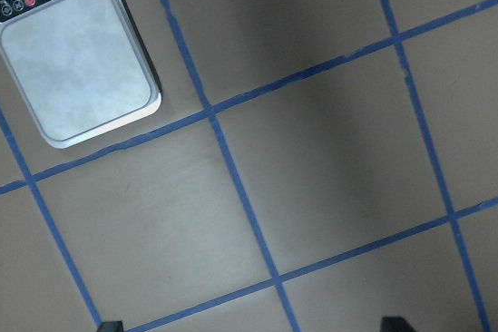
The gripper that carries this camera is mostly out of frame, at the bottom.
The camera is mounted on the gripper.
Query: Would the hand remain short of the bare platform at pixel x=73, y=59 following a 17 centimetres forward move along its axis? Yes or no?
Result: Yes.
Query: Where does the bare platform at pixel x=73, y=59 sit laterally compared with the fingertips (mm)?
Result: Best guess: 173 millimetres to the left.
